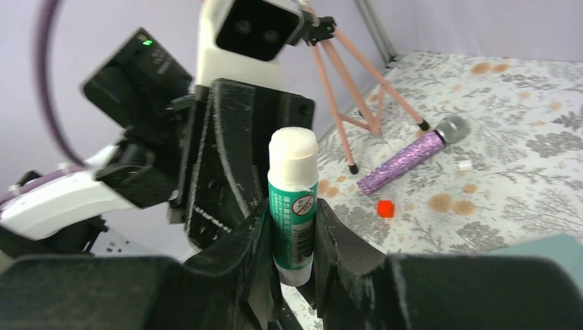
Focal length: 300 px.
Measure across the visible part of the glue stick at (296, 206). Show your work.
Actual size ≈ 1.8 cm
Endpoints: (269, 206), (315, 206)
Size in the image = 315 − 269 = 46 px
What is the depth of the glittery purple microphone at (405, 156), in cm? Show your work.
Actual size ≈ 24.1 cm
Endpoints: (358, 185), (466, 121)
Size in the image = √((466 − 358)² + (185 − 121)²) = 126 px
Distance = focal length × actual size / size in the image = 300 × 24.1 / 126 = 57.4 cm
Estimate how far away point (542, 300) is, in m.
0.030
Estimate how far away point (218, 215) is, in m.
0.179
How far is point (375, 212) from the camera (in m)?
0.598
